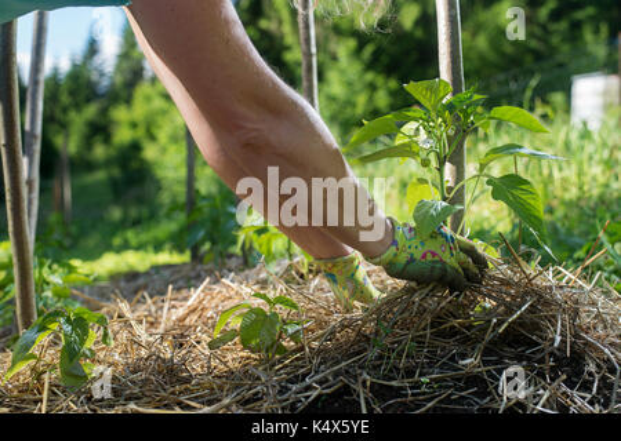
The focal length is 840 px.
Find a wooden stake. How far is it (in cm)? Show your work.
Location: (35, 119)
Endpoints: (32, 245), (40, 11)
Size in pixels = √((40 - 32)² + (245 - 11)²) = 234 px
Real size ≈ 42.5 cm
Distance from the camera = focal length × real size / size in pixels = 840 × 42.5 / 234 = 152.6 cm
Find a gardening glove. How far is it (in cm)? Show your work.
Location: (432, 257)
Endpoints: (367, 258), (486, 266)
Size in pixels = √((486 - 367)² + (266 - 258)²) = 119 px
Real size ≈ 16.4 cm
Distance from the camera = focal length × real size / size in pixels = 840 × 16.4 / 119 = 115.8 cm
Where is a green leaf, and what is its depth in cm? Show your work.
Location: (514, 152)
Endpoints: (479, 160), (563, 157)
Size in pixels = √((563 - 479)² + (160 - 157)²) = 84 px
Real size ≈ 11.6 cm
Distance from the camera = focal length × real size / size in pixels = 840 × 11.6 / 84 = 116.0 cm
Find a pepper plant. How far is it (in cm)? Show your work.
Location: (439, 142)
Endpoints: (378, 117), (541, 203)
Size in pixels = √((541 - 378)² + (203 - 117)²) = 184 px
Real size ≈ 25.5 cm
Distance from the camera = focal length × real size / size in pixels = 840 × 25.5 / 184 = 116.4 cm
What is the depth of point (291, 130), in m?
1.091
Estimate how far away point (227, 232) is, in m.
1.927
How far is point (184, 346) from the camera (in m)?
1.250
